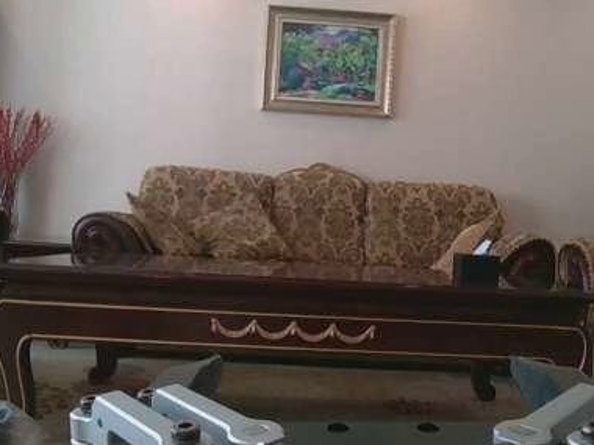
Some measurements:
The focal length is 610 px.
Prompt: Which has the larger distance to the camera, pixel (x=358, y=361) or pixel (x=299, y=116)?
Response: Pixel (x=299, y=116).

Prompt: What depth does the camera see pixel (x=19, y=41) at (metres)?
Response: About 3.85 m.

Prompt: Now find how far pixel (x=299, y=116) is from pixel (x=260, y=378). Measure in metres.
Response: About 1.80 m.

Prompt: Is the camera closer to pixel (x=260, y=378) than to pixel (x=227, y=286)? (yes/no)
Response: No.

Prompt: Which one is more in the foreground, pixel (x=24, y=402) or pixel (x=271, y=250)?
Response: Pixel (x=24, y=402).

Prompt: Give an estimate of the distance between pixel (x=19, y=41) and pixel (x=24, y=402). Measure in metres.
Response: About 2.82 m.

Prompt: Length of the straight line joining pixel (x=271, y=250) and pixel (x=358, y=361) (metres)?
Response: About 0.79 m.

